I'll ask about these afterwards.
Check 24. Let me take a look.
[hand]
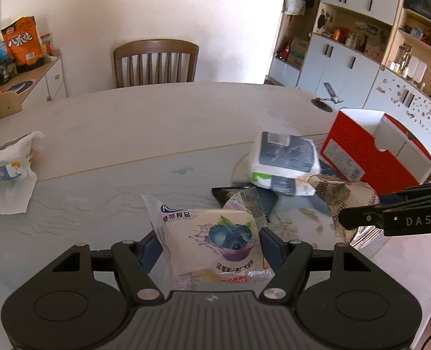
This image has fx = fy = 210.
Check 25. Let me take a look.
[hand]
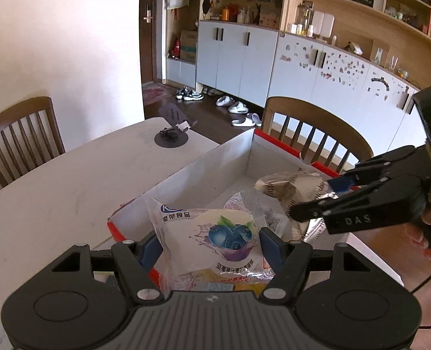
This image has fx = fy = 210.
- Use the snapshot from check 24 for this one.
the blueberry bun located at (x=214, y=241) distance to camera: 0.126 m
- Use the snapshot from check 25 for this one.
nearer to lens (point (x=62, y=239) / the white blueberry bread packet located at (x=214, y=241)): the white blueberry bread packet located at (x=214, y=241)
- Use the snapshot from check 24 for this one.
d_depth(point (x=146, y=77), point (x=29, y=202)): 0.841 m
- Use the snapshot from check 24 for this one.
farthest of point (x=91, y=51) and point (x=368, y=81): point (x=368, y=81)
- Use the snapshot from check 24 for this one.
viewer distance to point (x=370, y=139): 0.302 m
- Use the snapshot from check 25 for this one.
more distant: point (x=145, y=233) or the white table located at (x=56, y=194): the white table located at (x=56, y=194)
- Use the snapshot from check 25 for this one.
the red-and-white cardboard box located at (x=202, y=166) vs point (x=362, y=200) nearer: point (x=362, y=200)
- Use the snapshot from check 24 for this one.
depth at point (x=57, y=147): 0.316 m
